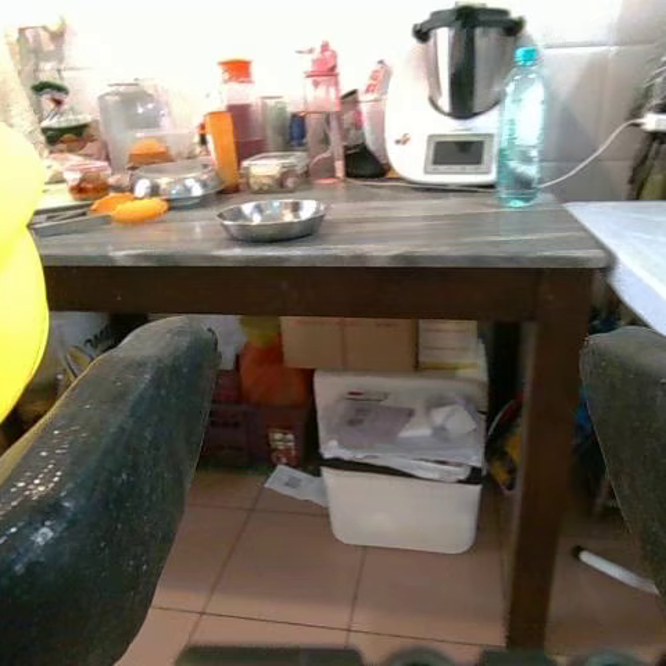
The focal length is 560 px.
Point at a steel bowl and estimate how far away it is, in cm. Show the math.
Pixel: (186, 181)
Edge pixels: (131, 191), (218, 178)
Size in the image = √((218 − 131)² + (191 − 178)²) = 88 px
Real size ≈ 15.1 cm
Depth = focal length × real size ÷ size in the image = 560 × 15.1 ÷ 88 = 96.1 cm
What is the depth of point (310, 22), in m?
1.246
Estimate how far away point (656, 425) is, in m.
0.076
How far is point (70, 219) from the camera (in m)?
0.855
